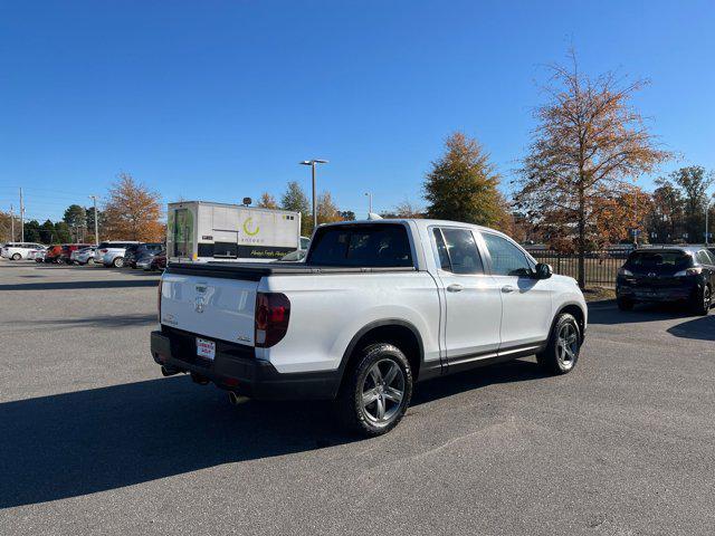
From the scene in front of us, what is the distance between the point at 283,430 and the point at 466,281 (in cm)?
217

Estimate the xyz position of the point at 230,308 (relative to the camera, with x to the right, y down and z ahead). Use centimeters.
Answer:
(-95, 30, 402)

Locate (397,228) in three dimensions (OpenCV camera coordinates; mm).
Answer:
(385, -385, 5230)

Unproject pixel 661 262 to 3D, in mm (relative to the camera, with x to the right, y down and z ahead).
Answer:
(7058, -117, 12484)

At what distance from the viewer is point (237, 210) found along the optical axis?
19094mm

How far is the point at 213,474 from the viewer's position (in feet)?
12.3

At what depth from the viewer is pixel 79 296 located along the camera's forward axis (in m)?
16.0

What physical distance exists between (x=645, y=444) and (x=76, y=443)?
4502 millimetres

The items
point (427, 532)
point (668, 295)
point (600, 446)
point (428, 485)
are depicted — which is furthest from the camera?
point (668, 295)

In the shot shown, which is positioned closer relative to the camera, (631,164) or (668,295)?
(668,295)

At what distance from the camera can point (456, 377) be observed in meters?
6.38

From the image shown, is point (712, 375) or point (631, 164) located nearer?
point (712, 375)

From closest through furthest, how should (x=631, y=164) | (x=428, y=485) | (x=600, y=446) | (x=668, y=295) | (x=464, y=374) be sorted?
1. (x=428, y=485)
2. (x=600, y=446)
3. (x=464, y=374)
4. (x=668, y=295)
5. (x=631, y=164)

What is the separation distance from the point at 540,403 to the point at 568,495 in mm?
1964

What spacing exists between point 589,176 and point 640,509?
49.5 feet

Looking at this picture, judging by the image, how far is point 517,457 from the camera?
4.02m

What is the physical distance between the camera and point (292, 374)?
383cm

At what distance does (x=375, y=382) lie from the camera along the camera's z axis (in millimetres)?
4410

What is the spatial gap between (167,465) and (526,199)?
51.8 feet

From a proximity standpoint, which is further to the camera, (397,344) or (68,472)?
(397,344)

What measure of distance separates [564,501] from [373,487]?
1.20 m

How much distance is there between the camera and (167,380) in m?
6.20

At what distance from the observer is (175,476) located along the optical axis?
371 centimetres
